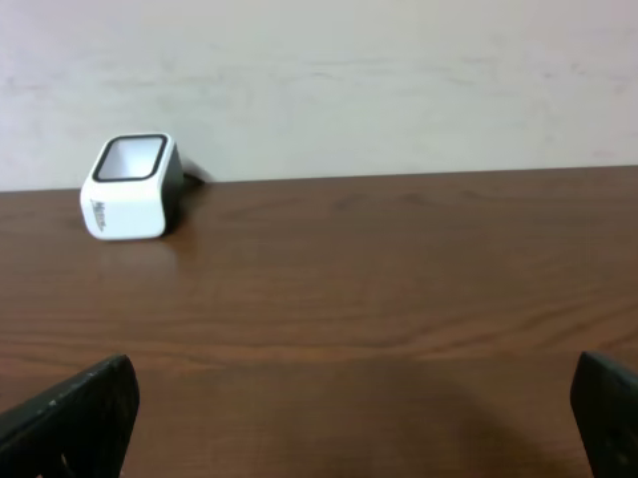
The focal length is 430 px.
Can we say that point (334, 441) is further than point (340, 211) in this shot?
No

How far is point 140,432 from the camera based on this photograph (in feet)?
0.917

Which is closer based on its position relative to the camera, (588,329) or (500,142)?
(588,329)

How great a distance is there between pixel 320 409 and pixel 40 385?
20.4 centimetres

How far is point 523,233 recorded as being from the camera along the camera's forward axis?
443mm

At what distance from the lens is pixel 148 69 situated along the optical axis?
1.778 ft

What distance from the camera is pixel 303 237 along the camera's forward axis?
471 mm

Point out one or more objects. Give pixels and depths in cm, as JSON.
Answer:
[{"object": "wall", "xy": [460, 80], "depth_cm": 53.0}]

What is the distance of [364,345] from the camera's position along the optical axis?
12.78 inches

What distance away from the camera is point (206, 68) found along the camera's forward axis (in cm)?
53.7

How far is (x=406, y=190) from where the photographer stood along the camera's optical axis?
552 mm

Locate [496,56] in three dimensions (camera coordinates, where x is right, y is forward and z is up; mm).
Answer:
(219, 514, 225)

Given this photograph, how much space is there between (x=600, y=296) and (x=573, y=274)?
0.109 ft

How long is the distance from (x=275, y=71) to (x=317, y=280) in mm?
285

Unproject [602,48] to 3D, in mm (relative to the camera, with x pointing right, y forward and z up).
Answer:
(350, 503, 236)

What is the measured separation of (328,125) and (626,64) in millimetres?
384

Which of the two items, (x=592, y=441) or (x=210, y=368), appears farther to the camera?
(x=210, y=368)

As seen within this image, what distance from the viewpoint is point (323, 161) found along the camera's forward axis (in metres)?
0.594
